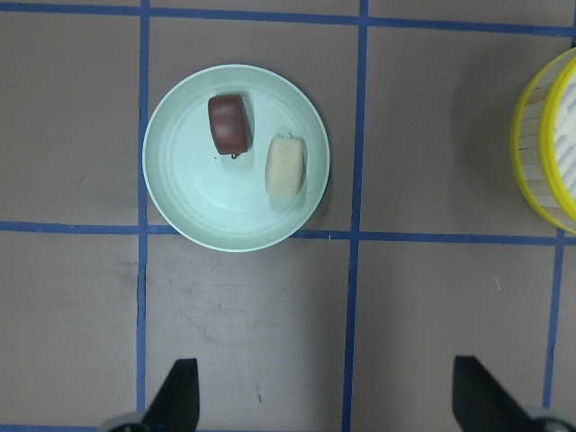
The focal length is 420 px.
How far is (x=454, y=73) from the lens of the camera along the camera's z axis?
1.534ft

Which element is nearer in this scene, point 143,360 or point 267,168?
point 267,168

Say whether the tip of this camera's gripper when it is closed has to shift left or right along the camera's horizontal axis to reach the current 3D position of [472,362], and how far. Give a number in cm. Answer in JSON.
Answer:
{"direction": "right", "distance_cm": 4.8}

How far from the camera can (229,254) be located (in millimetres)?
476

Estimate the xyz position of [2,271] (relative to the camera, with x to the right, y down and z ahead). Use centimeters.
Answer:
(-32.9, 6.4, 47.1)

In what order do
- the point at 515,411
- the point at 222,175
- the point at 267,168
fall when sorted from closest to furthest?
the point at 515,411
the point at 267,168
the point at 222,175

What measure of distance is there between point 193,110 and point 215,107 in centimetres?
4.5

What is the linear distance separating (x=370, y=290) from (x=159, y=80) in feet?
1.10

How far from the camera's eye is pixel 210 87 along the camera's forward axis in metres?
0.45

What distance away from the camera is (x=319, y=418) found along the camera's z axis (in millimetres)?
493

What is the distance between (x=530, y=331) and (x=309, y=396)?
10.75 inches

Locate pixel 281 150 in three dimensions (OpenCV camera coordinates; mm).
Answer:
(-11, -67, 432)

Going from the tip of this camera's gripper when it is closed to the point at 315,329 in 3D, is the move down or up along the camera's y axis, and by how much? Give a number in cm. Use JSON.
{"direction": "down", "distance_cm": 7.5}

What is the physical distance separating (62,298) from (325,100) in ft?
1.23

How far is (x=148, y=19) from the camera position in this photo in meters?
0.46

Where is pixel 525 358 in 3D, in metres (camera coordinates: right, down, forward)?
(0.277, 0.171, 0.494)

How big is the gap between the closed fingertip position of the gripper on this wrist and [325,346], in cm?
34.1

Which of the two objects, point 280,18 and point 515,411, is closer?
point 515,411

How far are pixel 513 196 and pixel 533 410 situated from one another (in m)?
0.26

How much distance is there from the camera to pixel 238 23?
458 millimetres

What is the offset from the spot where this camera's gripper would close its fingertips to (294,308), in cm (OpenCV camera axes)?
(-0.9, 4.9, 32.2)

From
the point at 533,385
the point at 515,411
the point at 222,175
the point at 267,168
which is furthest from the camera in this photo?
the point at 533,385

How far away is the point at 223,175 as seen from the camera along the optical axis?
466 mm

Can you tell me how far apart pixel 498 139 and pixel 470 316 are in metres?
0.21

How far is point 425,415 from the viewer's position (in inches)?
19.52

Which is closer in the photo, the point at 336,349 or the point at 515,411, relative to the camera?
the point at 515,411

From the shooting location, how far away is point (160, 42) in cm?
45.7
